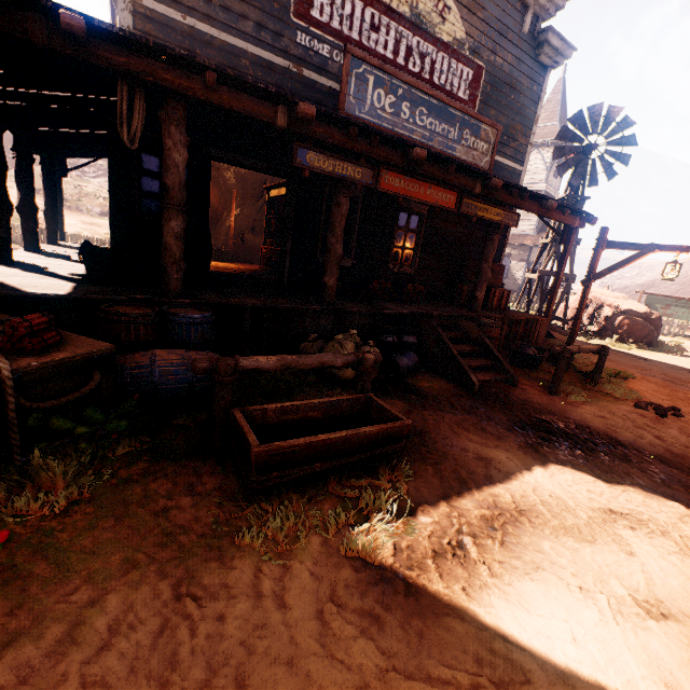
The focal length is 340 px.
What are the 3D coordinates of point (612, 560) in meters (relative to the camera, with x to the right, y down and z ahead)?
(2.03, 1.63, 2.62)

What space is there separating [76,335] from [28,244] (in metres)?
6.15

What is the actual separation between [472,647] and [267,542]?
4.35 feet

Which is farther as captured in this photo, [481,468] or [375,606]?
[481,468]

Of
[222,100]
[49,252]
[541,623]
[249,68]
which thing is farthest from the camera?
[49,252]

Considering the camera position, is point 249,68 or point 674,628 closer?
point 674,628

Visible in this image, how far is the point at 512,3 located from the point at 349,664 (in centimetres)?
1249

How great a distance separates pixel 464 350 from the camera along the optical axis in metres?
6.63

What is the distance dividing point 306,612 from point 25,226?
9.23 metres

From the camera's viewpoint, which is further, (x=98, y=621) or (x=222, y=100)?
(x=222, y=100)

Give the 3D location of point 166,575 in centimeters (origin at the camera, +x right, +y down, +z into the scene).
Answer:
(-104, 134, 201)

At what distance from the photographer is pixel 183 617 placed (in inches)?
70.4

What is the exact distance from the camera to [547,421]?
5117 mm

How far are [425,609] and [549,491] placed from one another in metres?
2.02

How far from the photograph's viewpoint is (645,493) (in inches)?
141

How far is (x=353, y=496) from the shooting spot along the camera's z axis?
2877 millimetres

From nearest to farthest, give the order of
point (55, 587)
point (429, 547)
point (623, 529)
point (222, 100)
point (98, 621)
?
point (98, 621), point (55, 587), point (429, 547), point (623, 529), point (222, 100)

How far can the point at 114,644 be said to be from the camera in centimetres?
163

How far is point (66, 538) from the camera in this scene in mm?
2129

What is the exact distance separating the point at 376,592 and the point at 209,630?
0.94 meters

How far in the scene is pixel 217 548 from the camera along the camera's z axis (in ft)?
7.32

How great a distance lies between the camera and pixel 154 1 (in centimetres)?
510

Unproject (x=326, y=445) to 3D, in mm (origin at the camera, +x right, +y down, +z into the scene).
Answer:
(-154, 821, 2811)
